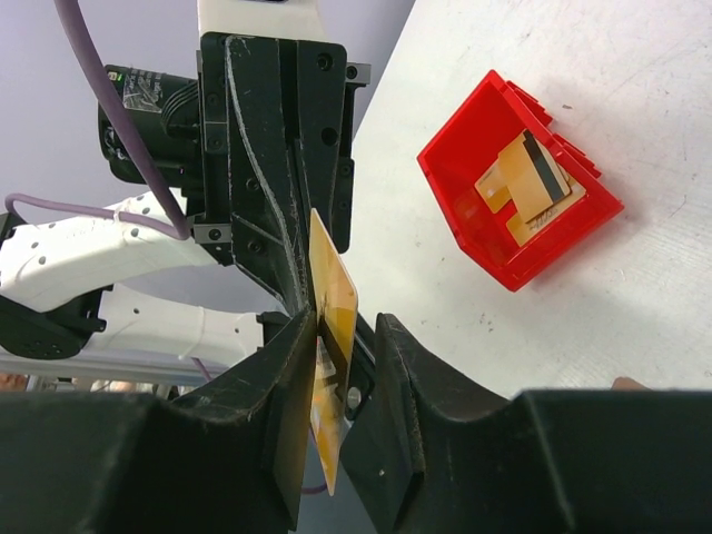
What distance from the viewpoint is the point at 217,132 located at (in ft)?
0.632

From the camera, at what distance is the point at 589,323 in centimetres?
37.1

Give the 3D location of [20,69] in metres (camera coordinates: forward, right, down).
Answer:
(0.587, -0.452, -0.266)

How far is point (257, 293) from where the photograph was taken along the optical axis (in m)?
0.902

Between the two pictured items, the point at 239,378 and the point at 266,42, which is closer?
the point at 239,378

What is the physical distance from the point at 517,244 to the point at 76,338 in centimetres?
44.6

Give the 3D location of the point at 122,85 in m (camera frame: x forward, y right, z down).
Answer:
(0.240, -0.128, -0.100)

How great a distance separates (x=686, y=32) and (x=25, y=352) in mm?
655

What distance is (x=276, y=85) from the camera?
177 mm

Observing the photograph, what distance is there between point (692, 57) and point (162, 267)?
46.6cm

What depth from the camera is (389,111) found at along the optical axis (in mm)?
701

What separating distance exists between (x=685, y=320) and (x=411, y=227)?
0.338 m

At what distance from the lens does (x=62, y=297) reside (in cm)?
38.1

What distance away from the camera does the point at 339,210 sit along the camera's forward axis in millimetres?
221

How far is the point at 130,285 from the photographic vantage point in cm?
78.6

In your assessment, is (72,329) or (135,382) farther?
(135,382)

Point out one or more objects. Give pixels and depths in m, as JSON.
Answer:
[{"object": "card", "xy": [337, 295], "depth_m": 0.125}]

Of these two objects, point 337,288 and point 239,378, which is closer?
point 239,378
